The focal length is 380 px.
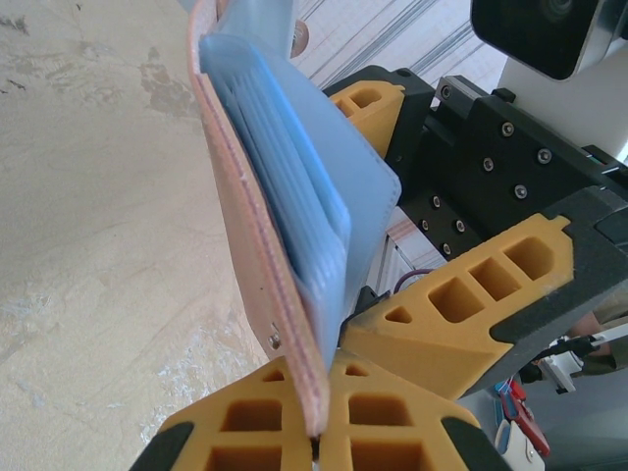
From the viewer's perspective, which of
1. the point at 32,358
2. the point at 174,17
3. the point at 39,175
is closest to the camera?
the point at 32,358

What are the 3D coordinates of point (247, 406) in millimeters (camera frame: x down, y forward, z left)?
(32, 71, 12)

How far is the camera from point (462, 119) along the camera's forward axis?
0.511 feet

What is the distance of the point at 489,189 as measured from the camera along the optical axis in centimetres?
14.6

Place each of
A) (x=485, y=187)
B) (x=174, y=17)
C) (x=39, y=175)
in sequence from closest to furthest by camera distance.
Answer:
(x=485, y=187) → (x=39, y=175) → (x=174, y=17)

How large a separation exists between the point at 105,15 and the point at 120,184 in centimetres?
24.5

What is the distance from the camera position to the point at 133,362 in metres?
0.273

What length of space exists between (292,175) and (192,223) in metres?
0.331

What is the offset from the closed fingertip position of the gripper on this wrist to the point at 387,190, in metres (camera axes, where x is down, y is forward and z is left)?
(-0.045, 0.000, -0.018)

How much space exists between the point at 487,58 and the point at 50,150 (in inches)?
23.31

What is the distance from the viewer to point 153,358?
28.5 centimetres

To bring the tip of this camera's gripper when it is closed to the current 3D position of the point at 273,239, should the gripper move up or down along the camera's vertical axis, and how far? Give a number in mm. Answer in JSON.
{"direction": "up", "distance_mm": 33}

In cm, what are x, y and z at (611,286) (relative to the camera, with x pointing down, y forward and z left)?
(1.3, 9.2, -7.3)

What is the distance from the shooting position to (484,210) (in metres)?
0.151

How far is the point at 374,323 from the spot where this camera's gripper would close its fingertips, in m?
0.019

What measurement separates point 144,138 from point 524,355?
393 mm

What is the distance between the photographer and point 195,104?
49.2 cm

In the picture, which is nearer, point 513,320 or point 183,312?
point 513,320

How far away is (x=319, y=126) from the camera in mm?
90

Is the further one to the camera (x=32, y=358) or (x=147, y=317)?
(x=147, y=317)

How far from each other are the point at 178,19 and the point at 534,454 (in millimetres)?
926

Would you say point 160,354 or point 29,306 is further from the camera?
point 160,354

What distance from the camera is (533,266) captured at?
10.4 cm

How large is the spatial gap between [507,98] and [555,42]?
37 mm

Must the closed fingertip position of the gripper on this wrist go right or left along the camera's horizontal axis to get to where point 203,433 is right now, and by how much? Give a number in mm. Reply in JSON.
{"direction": "left", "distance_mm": 18}

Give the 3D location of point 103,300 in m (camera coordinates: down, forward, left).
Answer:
(0.050, 0.279, 0.152)

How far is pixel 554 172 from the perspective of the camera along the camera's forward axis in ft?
0.403
